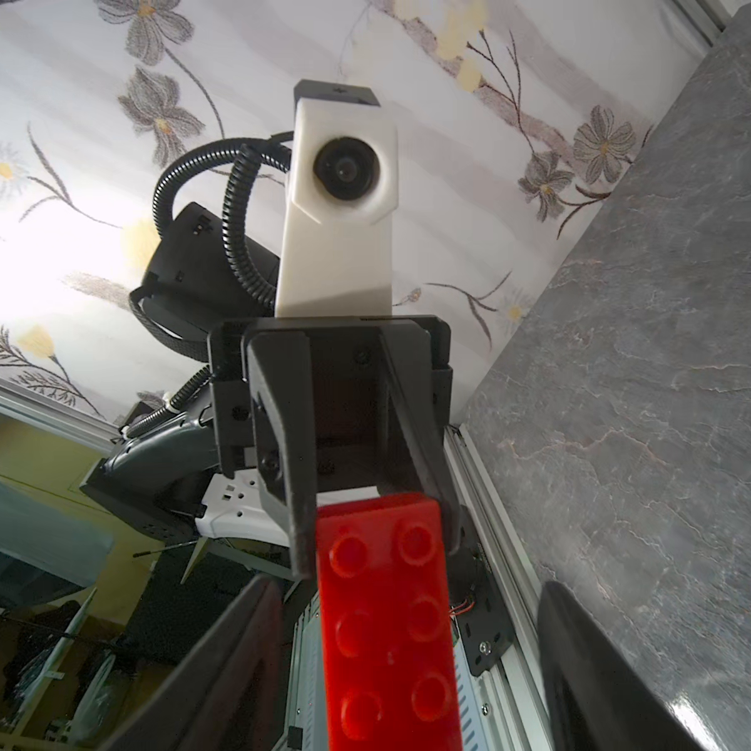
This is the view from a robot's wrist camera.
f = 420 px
Question: What movement along the gripper's own three axes takes its tips to the red plastic lego brick at 382,569? Use centimetres.
Answer: 0.6 to the left, 0.2 up, 0.7 forward

